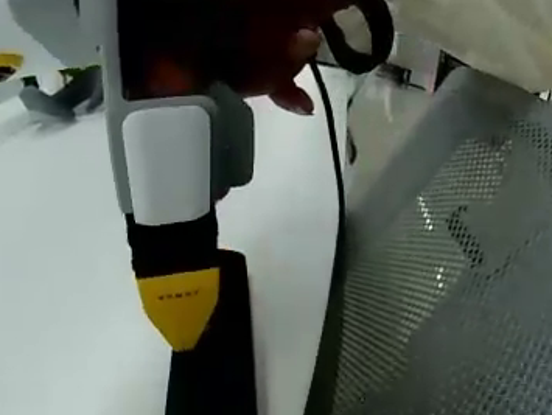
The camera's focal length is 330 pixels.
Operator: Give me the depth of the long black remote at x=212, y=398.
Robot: 4.3 inches
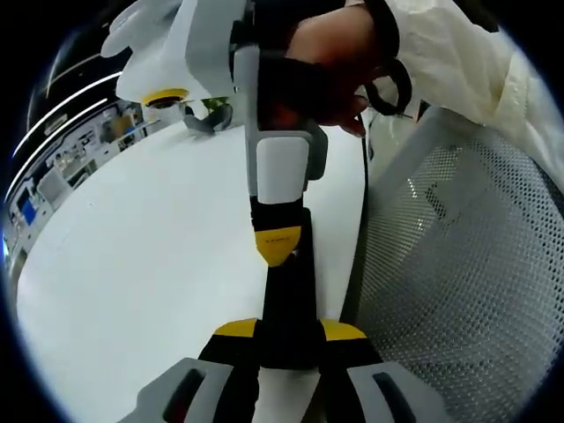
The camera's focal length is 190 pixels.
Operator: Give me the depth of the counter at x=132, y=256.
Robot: 6.3 inches
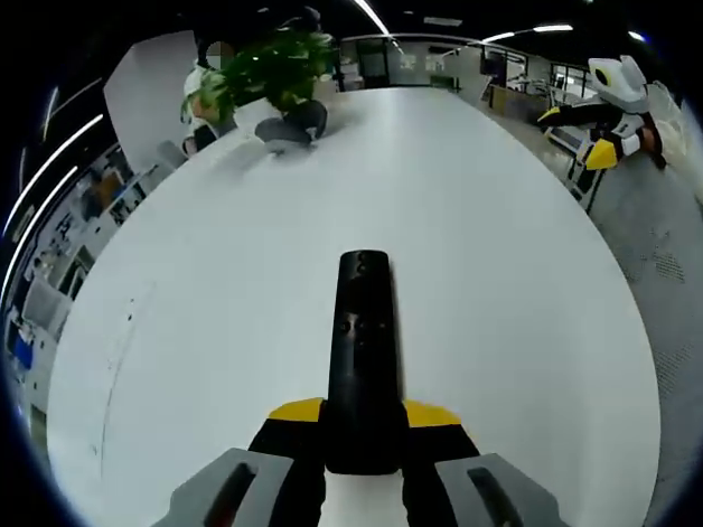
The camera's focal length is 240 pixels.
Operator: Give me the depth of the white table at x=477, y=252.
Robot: 7.2 inches
